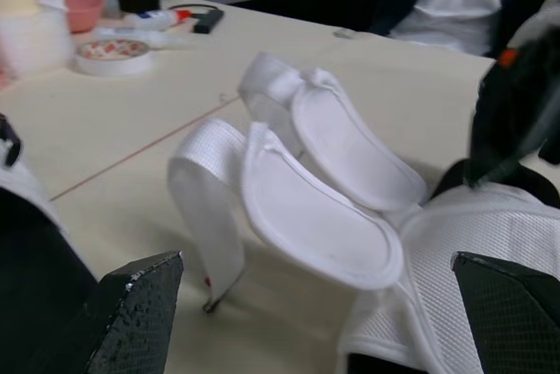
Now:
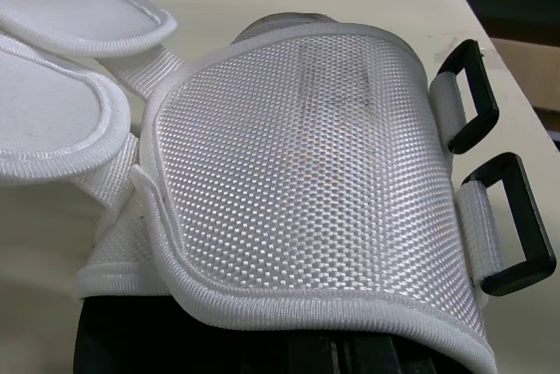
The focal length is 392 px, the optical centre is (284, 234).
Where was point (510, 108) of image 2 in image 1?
out of view
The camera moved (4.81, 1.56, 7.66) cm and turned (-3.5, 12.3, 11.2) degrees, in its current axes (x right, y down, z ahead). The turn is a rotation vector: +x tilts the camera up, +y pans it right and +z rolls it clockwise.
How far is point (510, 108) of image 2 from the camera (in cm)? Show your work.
Match in image 1: out of view, so can't triangulate
Depth ≈ 25.5 cm
